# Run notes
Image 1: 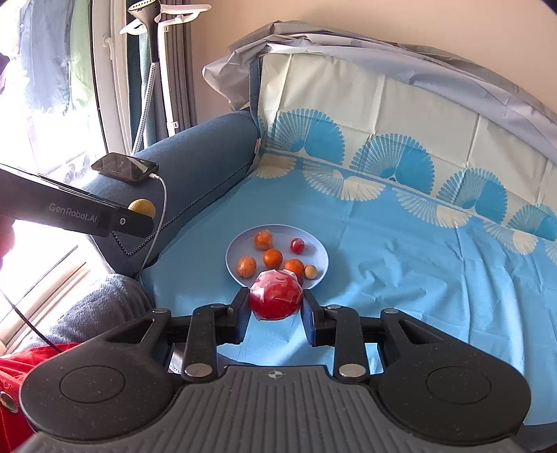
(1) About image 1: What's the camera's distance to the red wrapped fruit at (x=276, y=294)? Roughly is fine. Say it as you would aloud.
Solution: thirteen centimetres
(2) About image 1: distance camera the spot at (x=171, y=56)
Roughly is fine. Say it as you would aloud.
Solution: eighty-four centimetres
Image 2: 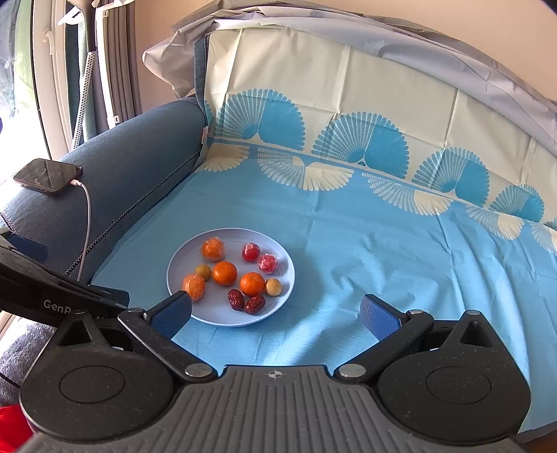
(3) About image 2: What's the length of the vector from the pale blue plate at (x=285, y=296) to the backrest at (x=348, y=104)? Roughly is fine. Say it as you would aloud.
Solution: fifty-two centimetres
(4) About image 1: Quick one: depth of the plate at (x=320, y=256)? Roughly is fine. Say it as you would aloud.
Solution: fifty-one centimetres
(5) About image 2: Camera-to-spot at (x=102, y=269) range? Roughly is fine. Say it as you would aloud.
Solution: thirty-six centimetres
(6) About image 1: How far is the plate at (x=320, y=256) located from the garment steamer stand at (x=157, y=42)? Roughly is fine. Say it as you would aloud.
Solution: eighty-nine centimetres
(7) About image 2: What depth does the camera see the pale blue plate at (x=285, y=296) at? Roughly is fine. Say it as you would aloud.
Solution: thirty-six centimetres
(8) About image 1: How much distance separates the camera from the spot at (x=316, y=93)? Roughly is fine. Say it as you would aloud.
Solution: seventy-two centimetres
